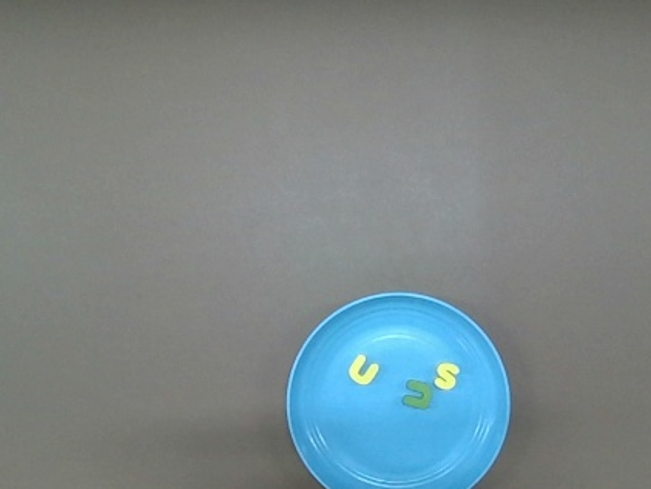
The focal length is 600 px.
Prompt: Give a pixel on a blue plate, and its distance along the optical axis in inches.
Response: (377,455), 20.9 inches

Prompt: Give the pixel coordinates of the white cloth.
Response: Not in this picture.

